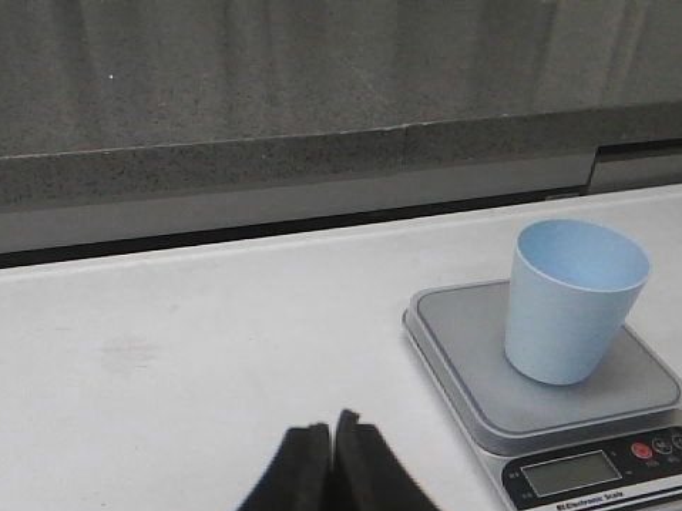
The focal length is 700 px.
> Would the NumPy slice img[:, :img.shape[1] // 2] include the cup? Return JSON.
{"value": "no"}
> Where should a text box go to avoid covering the scale platform, right or left? Return JSON.
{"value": "left"}
